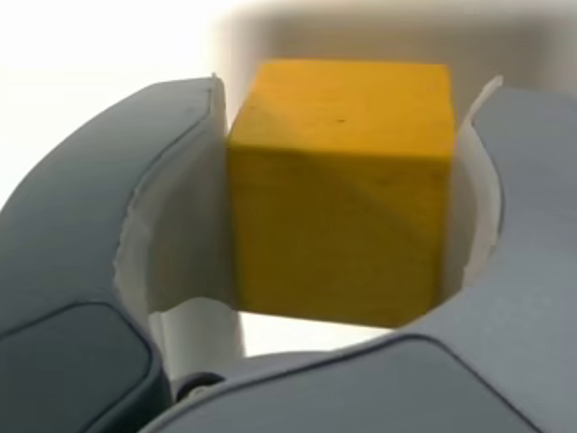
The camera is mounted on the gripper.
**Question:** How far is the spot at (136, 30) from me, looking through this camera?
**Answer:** Around 17.0 cm.

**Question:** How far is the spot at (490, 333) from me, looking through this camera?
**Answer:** Around 6.6 cm.

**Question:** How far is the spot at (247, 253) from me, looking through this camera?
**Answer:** Around 12.4 cm.

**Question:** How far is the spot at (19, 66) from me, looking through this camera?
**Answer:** Around 18.2 cm.

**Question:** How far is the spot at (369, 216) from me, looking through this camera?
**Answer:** Around 11.7 cm.

